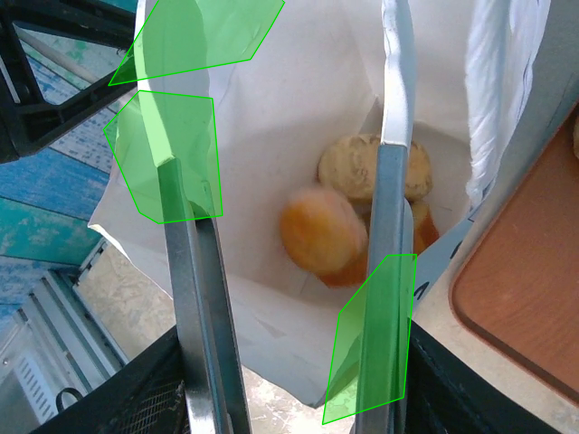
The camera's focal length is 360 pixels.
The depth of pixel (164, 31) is 4.1 inches.
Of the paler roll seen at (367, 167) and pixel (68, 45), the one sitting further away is pixel (68, 45).
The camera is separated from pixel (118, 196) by 6.0 inches.
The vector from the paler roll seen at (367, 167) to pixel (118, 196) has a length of 7.5 inches.
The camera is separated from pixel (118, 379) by 2.5 inches.
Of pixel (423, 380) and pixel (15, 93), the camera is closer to pixel (423, 380).
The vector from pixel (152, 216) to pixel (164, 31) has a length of 3.2 inches.
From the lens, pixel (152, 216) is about 6.2 inches away.
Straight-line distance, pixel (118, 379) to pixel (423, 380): 2.3 inches.
